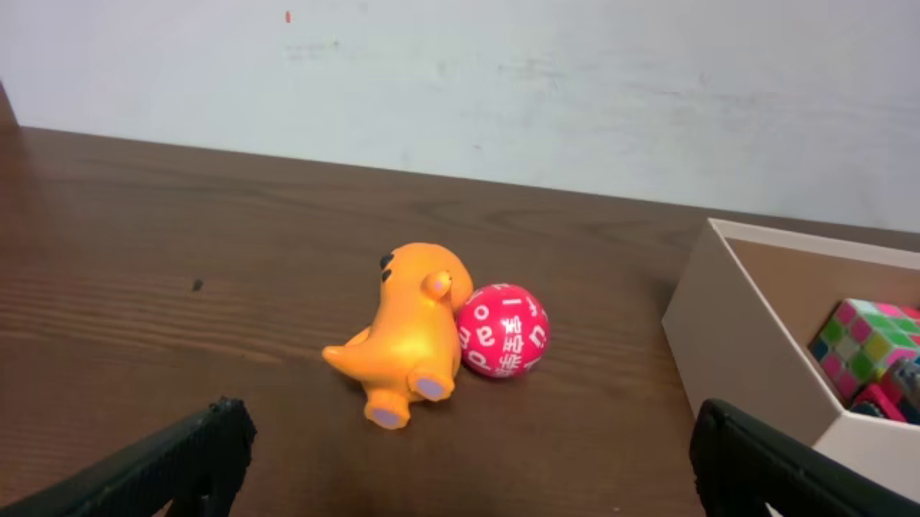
Question: Seen from the camera, which direction should I sweep my arm to get from the red numbered ball over to the colour cube at pixel x=870, y=332: right or left?
Answer: Right

Question: Were the colour cube at pixel x=870, y=332 exchanged with an item placed at the very middle of the picture, in which direction, left or right, would the colour cube at pixel x=870, y=332 be carried?
Answer: Left

